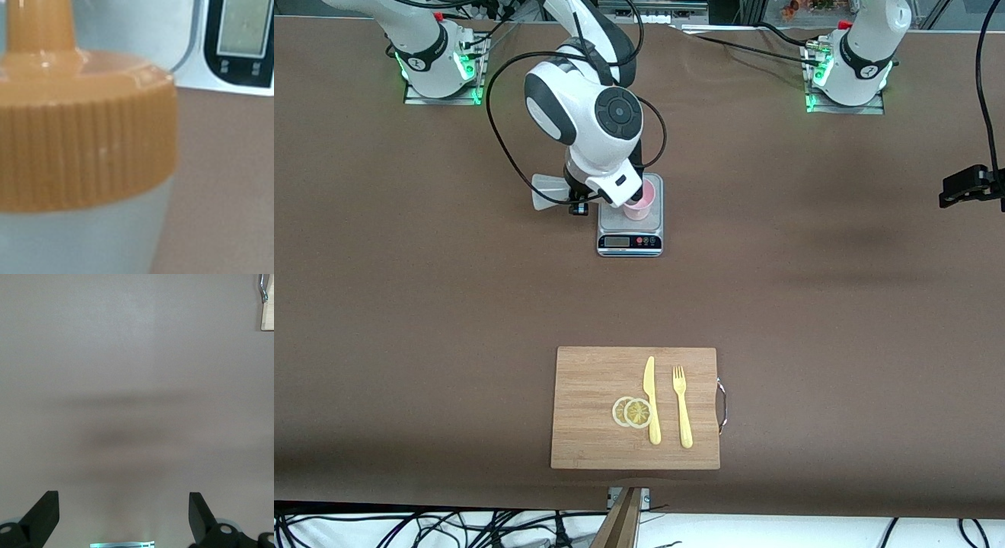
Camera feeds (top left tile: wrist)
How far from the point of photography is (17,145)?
8.2cm

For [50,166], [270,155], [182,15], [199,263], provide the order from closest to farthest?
[50,166]
[182,15]
[270,155]
[199,263]

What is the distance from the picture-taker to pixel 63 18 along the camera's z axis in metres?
0.100

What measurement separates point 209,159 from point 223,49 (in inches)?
2.73

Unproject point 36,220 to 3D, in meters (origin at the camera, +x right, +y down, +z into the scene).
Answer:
(-0.016, 0.014, 0.087)

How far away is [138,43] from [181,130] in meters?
0.068

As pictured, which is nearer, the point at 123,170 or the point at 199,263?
the point at 123,170

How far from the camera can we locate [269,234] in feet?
1.019

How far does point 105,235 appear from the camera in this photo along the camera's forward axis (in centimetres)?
9.2

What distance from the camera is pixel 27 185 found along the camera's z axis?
84 mm

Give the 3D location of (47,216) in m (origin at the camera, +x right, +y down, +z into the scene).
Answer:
(-0.015, 0.013, 0.087)

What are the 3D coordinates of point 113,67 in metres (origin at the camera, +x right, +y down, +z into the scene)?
(-0.008, -0.022, 0.173)

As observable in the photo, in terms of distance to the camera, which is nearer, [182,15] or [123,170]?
[123,170]

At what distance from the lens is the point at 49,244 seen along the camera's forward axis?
0.293 ft

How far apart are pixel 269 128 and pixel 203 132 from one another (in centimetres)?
3.4

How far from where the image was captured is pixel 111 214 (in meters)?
0.091

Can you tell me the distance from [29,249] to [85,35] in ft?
0.547

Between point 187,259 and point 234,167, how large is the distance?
0.067m

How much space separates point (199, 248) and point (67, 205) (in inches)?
9.64

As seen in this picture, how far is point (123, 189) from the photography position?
9.0 centimetres

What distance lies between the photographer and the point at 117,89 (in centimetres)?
8.8

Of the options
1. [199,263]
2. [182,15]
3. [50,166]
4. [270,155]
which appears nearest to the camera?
[50,166]

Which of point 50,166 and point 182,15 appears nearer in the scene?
point 50,166
